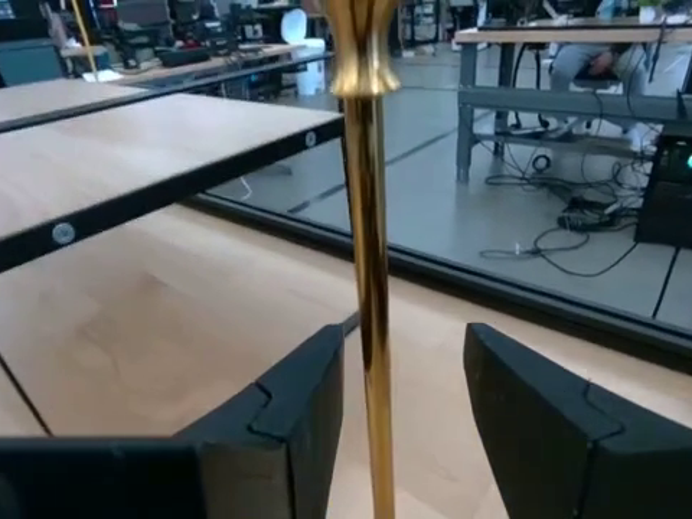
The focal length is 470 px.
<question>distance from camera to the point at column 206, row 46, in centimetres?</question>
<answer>255.8 centimetres, roughly.</answer>
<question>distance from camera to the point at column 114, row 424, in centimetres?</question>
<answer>27.1 centimetres, roughly.</answer>
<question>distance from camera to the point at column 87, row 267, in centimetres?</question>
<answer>44.0 centimetres, roughly.</answer>
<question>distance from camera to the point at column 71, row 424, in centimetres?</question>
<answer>27.4 centimetres, roughly.</answer>
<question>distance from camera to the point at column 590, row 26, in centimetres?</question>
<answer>210.1 centimetres, roughly.</answer>
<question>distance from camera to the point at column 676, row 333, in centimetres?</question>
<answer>28.0 centimetres, roughly.</answer>
